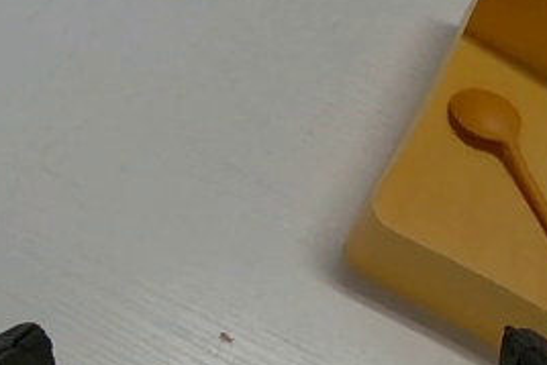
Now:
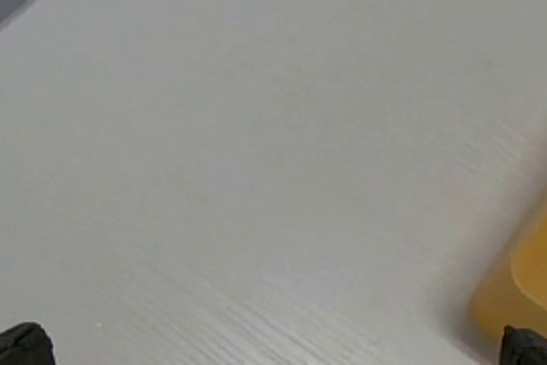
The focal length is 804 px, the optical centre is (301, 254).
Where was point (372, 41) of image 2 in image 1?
[221, 15]
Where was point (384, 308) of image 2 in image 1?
[265, 264]
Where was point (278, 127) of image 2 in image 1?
[140, 106]
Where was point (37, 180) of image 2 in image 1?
out of view
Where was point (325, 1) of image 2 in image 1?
out of view
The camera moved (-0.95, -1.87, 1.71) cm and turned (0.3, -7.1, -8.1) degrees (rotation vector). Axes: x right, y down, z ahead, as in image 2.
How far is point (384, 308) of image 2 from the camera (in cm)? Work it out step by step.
Same point in image 1: (265, 264)
Lens distortion: small
With the camera's turn undone = (265, 264) rotated by (-0.3, 7.1, 8.1) degrees = (363, 270)
Shift in y = 270 - 308 = -38 px
Pixels from centre = 270 - 254 = 16 px
Depth = (focal length × move down - pixels from centre × move ahead) / shift = (804 × (-1.87) - 16 × 1.71) / (-38) = (-1503.48 - 27.36) / (-38) = -1530.84 / (-38) = 40.3 cm
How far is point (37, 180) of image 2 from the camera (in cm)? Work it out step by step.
Same point in image 1: out of view, so can't triangulate
Depth by eye ≈ 39.7 cm
